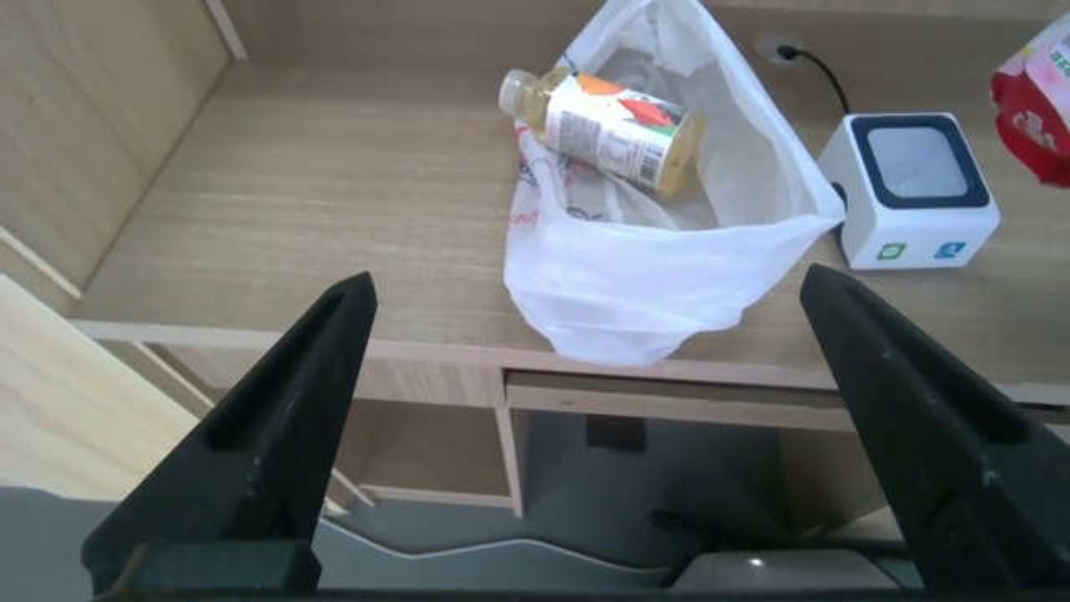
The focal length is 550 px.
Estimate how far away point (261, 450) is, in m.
0.080
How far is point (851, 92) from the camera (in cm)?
53.4
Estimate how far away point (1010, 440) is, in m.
0.081
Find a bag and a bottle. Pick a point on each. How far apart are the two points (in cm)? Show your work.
Bag: pixel (641, 270), depth: about 29.9 cm
Bottle: pixel (629, 132), depth: about 41.8 cm
Difference across the image: about 11.5 cm
Depth difference = 41.8 - 29.9 = 11.9 cm
Straight-line distance = sqrt(difference across the image^2 + depth difference^2) = sqrt(11.5^2 + 11.9^2) = 16.5 cm
